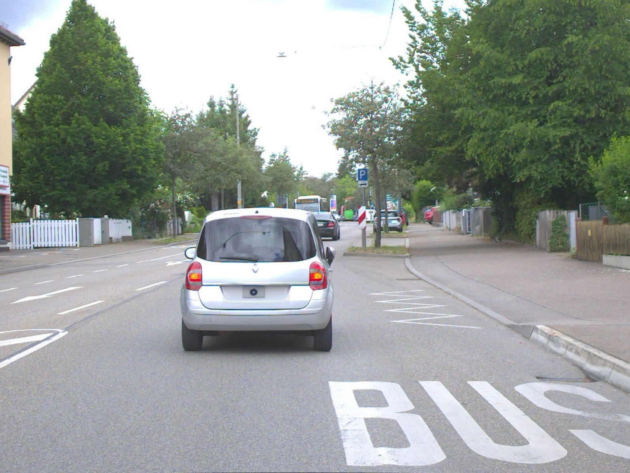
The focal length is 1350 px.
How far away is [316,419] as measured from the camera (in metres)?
9.95

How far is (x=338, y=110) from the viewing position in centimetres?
4534

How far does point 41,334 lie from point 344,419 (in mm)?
8287

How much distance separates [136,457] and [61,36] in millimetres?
59635

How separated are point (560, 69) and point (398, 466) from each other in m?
34.4

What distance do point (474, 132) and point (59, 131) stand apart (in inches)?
1010

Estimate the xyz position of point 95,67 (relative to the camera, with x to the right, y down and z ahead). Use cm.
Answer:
(-1065, -814, 6511)

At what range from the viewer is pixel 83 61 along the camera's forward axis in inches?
2634

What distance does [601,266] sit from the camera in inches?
1253

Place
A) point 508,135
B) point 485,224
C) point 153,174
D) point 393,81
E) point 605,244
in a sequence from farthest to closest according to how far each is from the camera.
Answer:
1. point 153,174
2. point 485,224
3. point 393,81
4. point 508,135
5. point 605,244

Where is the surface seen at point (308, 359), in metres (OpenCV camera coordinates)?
(-0.07, 1.27, 14.08)

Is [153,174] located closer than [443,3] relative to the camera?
No

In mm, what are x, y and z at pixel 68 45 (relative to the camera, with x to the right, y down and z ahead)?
(-12104, -9323, 66113)

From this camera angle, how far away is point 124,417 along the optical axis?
33.0 ft

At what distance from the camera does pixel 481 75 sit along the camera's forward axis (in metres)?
42.5

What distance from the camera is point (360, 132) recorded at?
43898mm

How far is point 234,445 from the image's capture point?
885 cm

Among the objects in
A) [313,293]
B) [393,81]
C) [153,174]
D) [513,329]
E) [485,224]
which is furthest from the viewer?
[153,174]

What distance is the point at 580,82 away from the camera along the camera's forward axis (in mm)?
40018

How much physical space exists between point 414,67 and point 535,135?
6.50 meters

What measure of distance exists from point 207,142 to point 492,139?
31686 mm

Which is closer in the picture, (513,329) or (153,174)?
(513,329)
